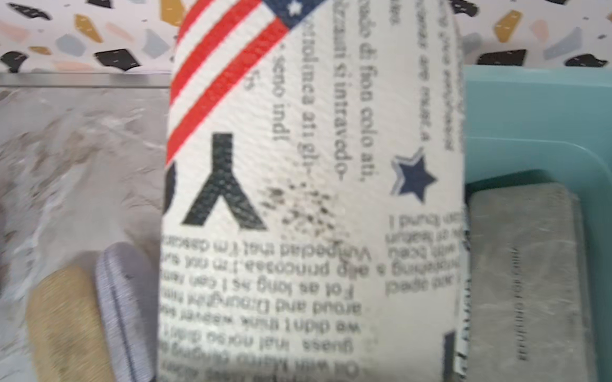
Q: Need depth of point [510, 297] from the camera. No need to be exact.
A: Roughly 232 millimetres.
Q: I'd like the distance from the camera to the grey case at [523, 317]. No need to be exact.
A: Roughly 224 millimetres.
Q: Identify whichever of point [440, 144] and point [39, 88] lies farther from the camera.
A: Point [39, 88].
Q: Of point [12, 287] and point [595, 65], which lies nearer to the camera?
A: Point [12, 287].
Q: At what distance from the camera does point [131, 376] appear? No need to be exact.
A: Roughly 260 millimetres.
Q: What's the distance to point [48, 167] from the camera position? No need to be exact.
A: Roughly 405 millimetres.
Q: How far is point [48, 167] to the grey case at [523, 317]? No need to be exact.
A: Roughly 477 millimetres.
